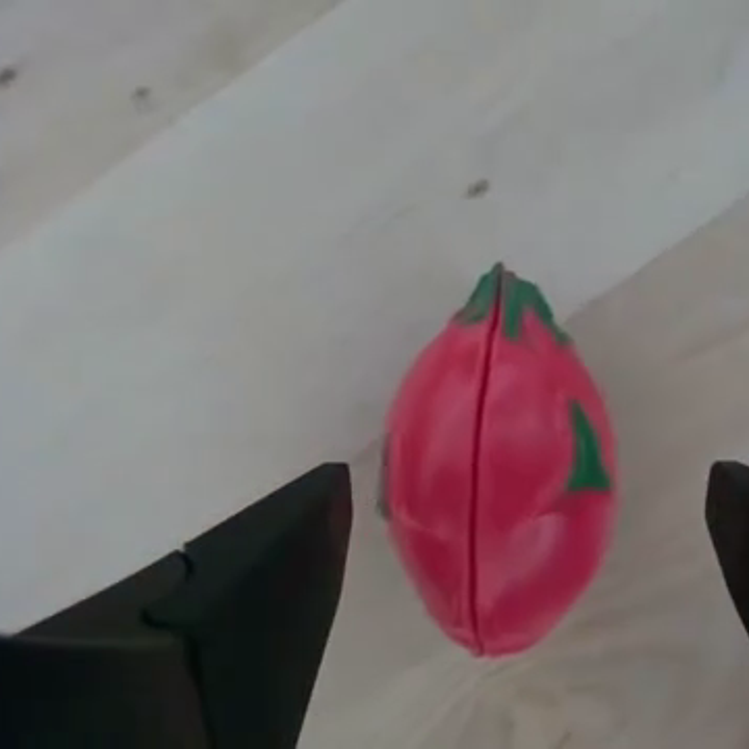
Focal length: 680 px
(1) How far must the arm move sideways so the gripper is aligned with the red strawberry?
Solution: left 6 millimetres
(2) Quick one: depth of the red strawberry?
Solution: approx. 115 millimetres
